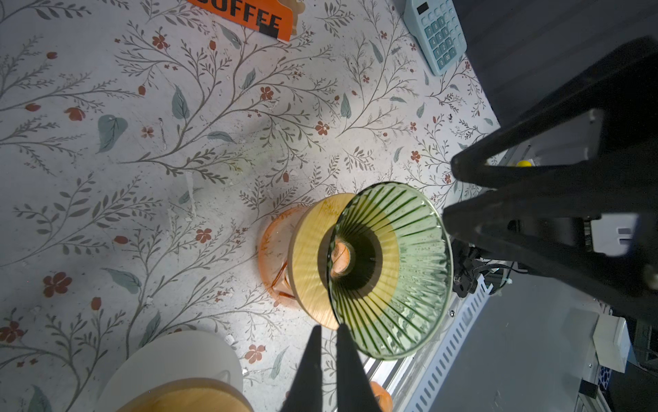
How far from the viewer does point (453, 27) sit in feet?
1.362

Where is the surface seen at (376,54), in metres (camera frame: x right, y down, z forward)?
(0.072, -0.215, 0.352)

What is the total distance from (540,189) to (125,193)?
28.3 centimetres

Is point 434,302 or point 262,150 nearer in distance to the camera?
point 434,302

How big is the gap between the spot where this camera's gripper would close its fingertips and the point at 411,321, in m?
0.083

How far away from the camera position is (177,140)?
0.738 feet

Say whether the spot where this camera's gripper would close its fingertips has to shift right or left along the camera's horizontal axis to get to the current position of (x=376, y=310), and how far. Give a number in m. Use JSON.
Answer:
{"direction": "right", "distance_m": 0.034}

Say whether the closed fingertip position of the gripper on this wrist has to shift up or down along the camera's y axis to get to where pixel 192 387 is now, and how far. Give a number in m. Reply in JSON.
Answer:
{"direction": "down", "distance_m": 0.046}

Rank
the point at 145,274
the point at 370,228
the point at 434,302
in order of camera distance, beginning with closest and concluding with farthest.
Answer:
the point at 434,302, the point at 370,228, the point at 145,274

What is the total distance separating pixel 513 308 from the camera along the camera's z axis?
44.0 cm

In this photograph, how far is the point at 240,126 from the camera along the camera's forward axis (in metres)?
0.253

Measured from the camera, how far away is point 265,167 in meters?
0.261

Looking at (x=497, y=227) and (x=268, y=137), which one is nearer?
(x=497, y=227)

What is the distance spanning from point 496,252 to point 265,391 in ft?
0.819

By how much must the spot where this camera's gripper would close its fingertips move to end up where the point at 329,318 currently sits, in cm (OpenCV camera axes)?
(0.1, 2.6, 7.7)

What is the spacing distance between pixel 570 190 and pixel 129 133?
0.979ft

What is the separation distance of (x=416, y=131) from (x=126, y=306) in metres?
0.410

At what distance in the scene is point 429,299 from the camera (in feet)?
0.521

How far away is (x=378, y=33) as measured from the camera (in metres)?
0.358

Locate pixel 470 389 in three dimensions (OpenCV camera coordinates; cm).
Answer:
(22.6, 27.3, 36.8)

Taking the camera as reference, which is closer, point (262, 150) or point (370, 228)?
point (370, 228)

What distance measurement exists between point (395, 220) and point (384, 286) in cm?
5.0

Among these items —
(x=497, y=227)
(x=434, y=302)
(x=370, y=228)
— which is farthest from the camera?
(x=370, y=228)

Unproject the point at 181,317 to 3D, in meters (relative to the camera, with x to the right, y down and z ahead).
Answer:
(-0.136, 0.095, 0.212)

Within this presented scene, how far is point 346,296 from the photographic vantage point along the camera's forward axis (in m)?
0.174

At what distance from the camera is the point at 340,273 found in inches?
7.71

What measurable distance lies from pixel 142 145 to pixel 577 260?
0.997 ft
